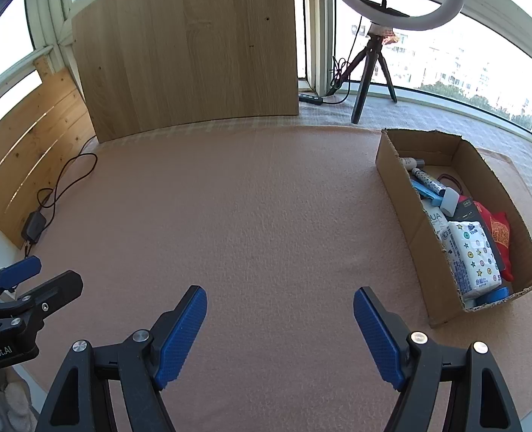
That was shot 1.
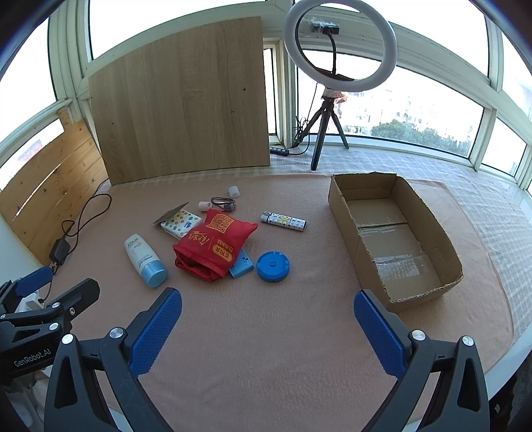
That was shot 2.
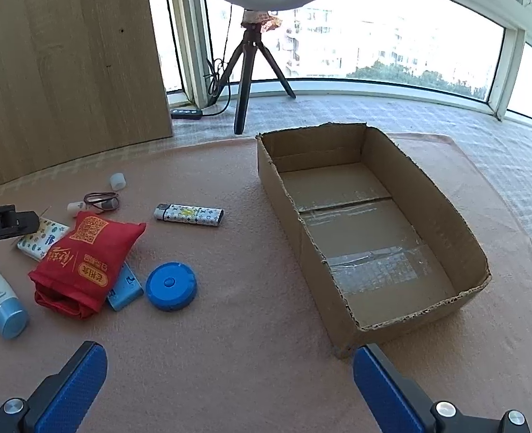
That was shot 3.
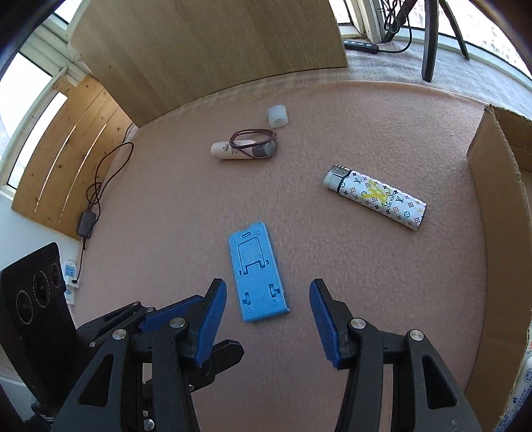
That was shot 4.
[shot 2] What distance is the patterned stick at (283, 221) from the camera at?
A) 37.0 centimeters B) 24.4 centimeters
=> A
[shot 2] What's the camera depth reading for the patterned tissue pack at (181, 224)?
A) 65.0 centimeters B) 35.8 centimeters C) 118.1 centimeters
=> B
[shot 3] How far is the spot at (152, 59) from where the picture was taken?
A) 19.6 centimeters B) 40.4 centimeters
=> B
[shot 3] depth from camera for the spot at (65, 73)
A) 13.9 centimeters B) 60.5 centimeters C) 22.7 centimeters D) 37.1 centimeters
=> D
